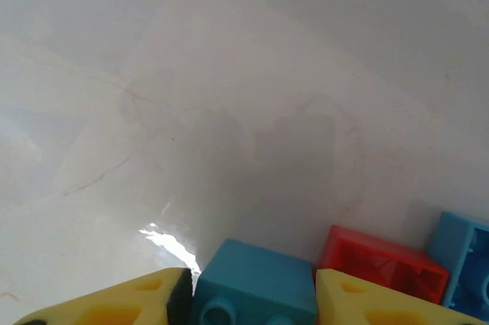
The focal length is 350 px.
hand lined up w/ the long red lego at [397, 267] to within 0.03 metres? no
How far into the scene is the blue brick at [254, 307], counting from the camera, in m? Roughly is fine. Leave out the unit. 0.08
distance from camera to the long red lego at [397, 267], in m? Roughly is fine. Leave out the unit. 0.11
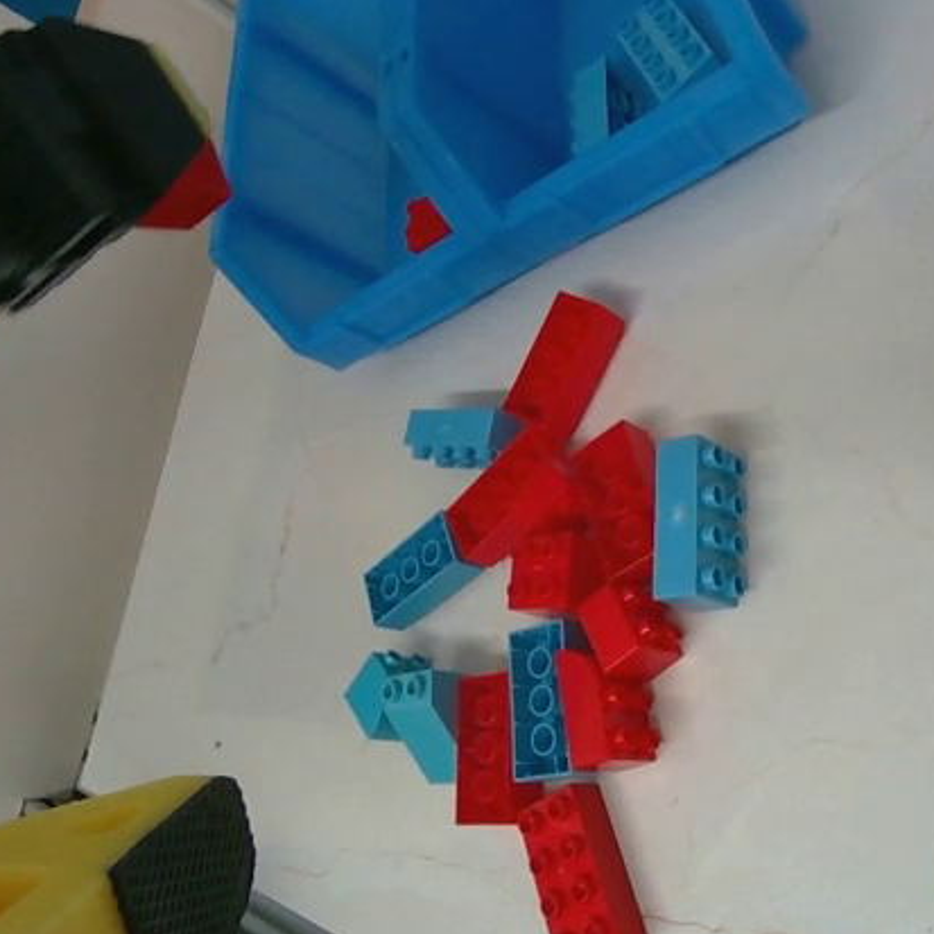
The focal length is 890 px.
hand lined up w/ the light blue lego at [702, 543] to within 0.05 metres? no
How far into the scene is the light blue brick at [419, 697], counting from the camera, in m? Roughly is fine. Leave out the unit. 0.39
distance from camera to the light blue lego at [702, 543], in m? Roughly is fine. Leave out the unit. 0.33
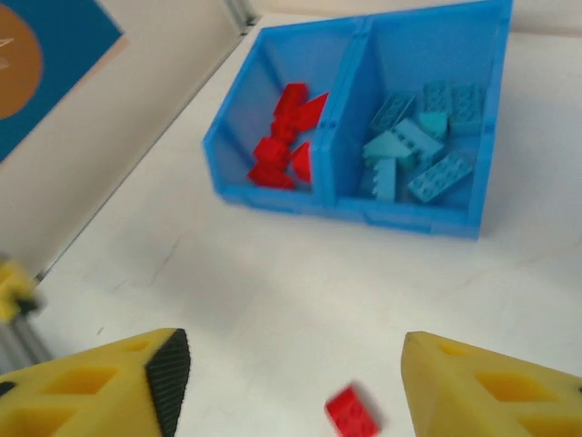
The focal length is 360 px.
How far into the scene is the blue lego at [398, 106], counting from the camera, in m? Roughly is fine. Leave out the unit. 0.46
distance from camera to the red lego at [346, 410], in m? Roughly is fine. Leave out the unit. 0.32
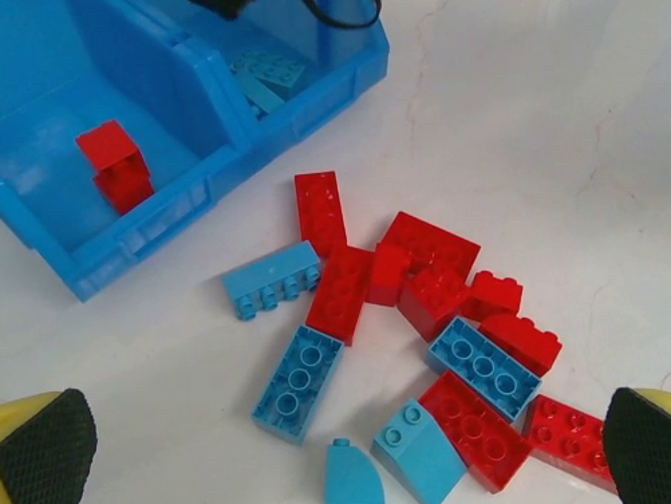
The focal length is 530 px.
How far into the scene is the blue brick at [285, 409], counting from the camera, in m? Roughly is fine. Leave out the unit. 0.31
